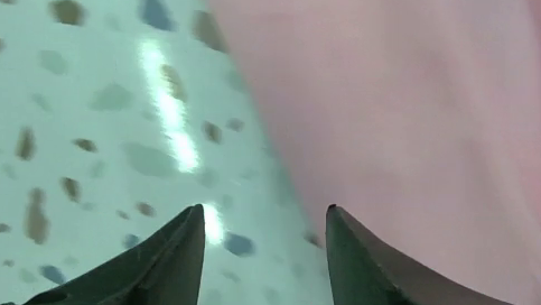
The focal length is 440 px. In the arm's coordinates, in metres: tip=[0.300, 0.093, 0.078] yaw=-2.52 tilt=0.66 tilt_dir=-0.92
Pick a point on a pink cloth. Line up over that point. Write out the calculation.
Pink cloth: at (421, 35)
Where the gripper would land: (269, 171)
Gap right in the picture ≈ 0.070 m
Gap up in the picture ≈ 0.065 m
Picture right, in the arm's axes = (cos(yaw), sin(yaw)) = (cos(-2.52), sin(-2.52)) = (-0.813, -0.582)
Picture up, in the arm's axes = (-sin(yaw), cos(yaw)) = (0.582, -0.813)
Move = gap right × picture right + gap up × picture up = 0.070 × (-0.813, -0.582) + 0.065 × (0.582, -0.813) = (-0.019, -0.094) m
New position = tip + move = (0.300, 0.093) + (-0.019, -0.094) = (0.281, -0.001) m
Length of the move = √((-0.019)² + (-0.094)²) = 0.096 m
Lined up already (within 0.02 m)? 0.096 ≥ 0.02, so no
